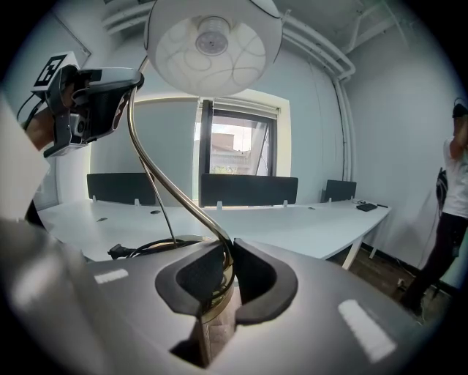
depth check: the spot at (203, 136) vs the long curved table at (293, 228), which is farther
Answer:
the spot at (203, 136)
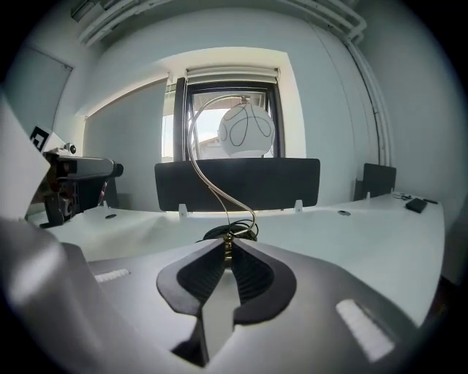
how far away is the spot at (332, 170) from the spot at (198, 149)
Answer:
98.2 centimeters
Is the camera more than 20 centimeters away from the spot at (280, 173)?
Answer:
yes
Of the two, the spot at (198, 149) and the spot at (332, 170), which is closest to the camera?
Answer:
the spot at (332, 170)
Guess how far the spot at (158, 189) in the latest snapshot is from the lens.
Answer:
46.4 centimeters
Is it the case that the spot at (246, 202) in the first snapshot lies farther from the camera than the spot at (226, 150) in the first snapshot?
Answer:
no
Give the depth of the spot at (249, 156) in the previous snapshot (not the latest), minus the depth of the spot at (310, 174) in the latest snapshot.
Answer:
87.8 centimeters
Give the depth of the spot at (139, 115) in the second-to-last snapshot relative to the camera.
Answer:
72.0 centimeters
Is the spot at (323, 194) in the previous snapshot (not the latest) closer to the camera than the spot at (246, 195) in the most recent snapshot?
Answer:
no
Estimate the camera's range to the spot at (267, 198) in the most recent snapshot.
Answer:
47.1 centimeters
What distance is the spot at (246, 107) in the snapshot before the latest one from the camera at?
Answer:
96.6 centimeters
